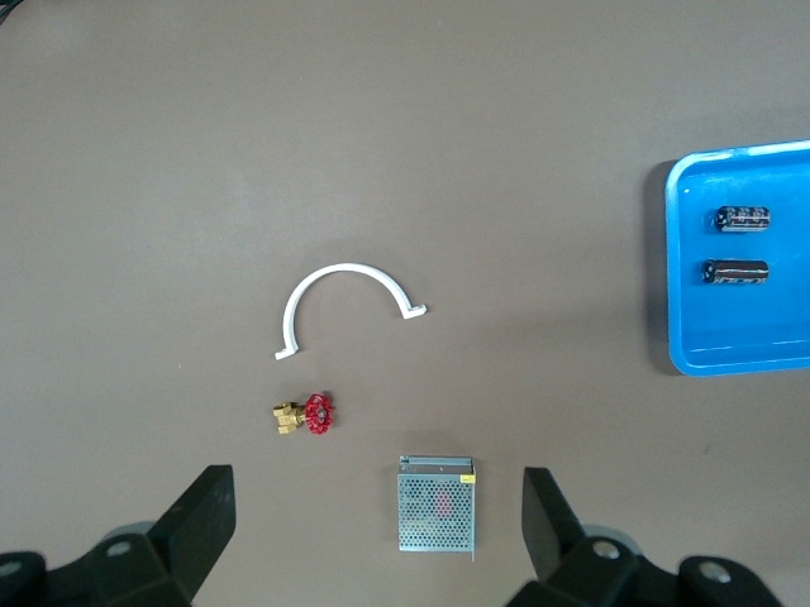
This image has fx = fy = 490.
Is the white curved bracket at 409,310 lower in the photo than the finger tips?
No

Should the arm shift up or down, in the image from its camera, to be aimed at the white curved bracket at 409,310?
Up

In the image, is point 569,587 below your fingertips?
Yes

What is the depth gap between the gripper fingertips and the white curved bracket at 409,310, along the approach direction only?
18 in

